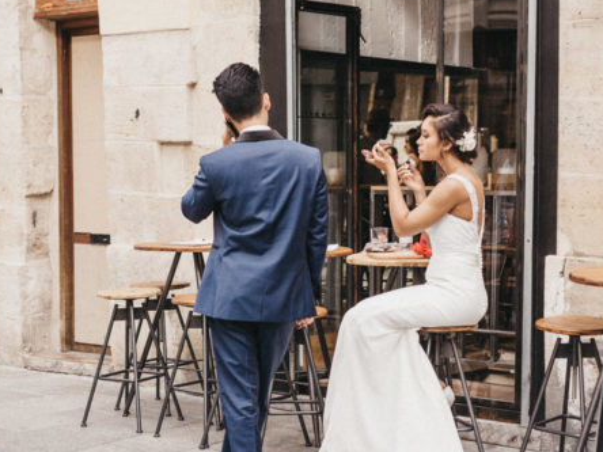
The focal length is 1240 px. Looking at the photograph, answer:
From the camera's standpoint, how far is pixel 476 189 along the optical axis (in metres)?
5.78

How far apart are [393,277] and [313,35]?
202cm

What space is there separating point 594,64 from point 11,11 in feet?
16.0

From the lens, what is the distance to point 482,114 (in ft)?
23.8

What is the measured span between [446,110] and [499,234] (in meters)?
1.58

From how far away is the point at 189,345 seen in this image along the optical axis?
7.96 m

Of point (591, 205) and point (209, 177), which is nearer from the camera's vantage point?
point (209, 177)

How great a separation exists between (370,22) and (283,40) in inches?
22.7

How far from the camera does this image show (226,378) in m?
5.36

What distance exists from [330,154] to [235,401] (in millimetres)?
3044

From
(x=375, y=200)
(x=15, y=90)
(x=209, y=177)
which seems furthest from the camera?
(x=15, y=90)

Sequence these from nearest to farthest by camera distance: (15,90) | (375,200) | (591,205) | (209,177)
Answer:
(209,177) → (591,205) → (375,200) → (15,90)

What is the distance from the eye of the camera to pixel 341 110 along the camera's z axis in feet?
26.4

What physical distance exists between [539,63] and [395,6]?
3.92ft

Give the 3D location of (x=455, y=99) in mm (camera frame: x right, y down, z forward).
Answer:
(912, -747, 7360)

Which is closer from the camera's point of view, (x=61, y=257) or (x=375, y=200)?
(x=375, y=200)

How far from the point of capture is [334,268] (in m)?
8.16

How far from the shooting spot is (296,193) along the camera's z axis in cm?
532

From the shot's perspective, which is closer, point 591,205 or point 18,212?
point 591,205

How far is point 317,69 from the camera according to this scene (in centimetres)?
802

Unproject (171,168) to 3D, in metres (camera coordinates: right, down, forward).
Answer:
(-0.90, -0.40, 8.60)

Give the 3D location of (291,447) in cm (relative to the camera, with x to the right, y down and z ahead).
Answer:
(-6, 123, 688)

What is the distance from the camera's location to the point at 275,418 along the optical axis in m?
7.65
